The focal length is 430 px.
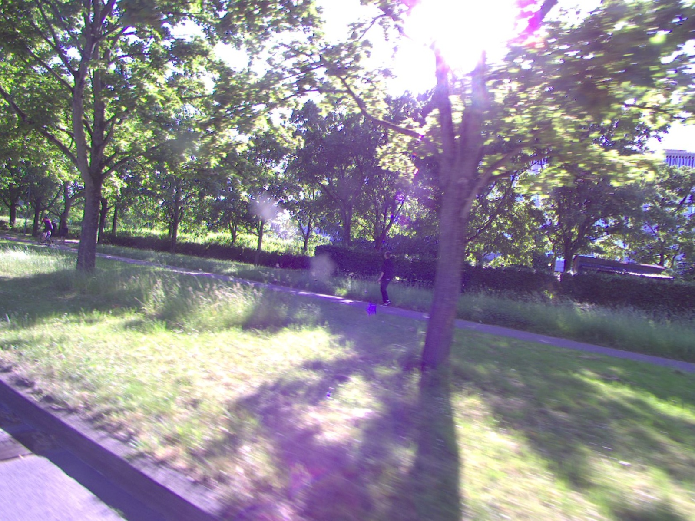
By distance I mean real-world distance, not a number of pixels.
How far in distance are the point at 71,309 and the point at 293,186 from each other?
83.8 ft

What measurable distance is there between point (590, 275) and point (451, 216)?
18649 mm

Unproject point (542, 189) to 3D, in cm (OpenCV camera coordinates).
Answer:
(327, -114, 703)

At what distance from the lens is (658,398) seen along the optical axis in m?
6.13

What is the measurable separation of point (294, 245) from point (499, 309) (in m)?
30.4

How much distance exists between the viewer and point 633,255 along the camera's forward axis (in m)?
30.3

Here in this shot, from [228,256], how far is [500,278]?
2567 centimetres

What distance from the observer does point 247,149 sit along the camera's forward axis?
8.33m

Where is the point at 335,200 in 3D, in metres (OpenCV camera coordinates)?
(-0.83, -4.34, 32.57)

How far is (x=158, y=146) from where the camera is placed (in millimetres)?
12126

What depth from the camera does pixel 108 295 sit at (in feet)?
29.1

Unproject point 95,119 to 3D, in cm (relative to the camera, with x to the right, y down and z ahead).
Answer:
(-653, -353, 1165)

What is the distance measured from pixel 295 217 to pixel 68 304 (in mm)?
26221

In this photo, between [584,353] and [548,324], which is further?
[548,324]

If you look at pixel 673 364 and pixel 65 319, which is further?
pixel 673 364

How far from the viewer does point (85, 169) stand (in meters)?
11.3

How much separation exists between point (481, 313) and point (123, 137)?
36.9 feet

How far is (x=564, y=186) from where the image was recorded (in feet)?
22.3

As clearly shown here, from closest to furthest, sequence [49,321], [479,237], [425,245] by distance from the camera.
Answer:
1. [49,321]
2. [479,237]
3. [425,245]

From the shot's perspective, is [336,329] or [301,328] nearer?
[301,328]

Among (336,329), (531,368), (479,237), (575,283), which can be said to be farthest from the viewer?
(479,237)

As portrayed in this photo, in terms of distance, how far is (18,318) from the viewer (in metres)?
6.28

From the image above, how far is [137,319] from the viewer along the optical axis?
7055 mm
